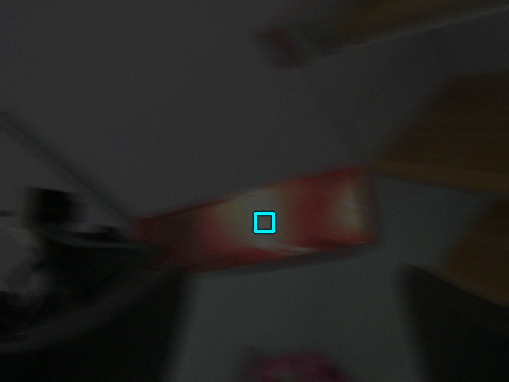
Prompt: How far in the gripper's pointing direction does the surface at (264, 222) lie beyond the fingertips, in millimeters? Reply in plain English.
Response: Ignoring sideways offset, the surface at (264, 222) is ahead of the fingertips along the gripper's axis by 97 millimetres.

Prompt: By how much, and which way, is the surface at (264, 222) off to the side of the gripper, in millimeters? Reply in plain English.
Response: The left/right displacement of the surface at (264, 222) relative to the tool tip is 23 millimetres to the left.

